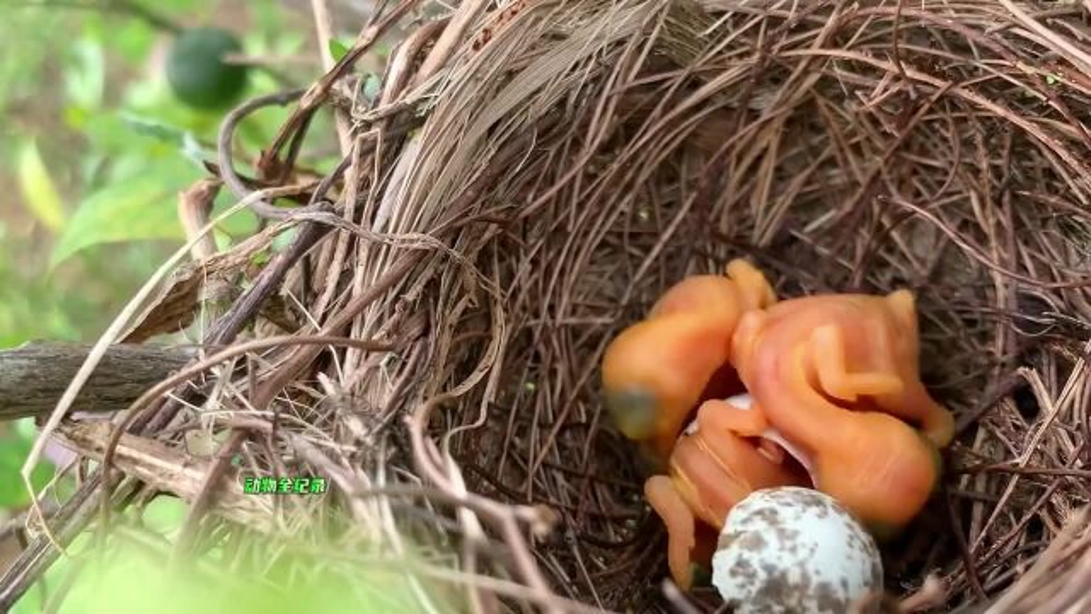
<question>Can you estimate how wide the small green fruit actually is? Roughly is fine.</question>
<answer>3 centimeters</answer>
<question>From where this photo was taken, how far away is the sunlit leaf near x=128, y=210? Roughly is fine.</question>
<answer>51 centimeters</answer>
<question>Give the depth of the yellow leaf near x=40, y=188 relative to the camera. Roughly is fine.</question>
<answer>61 centimeters</answer>
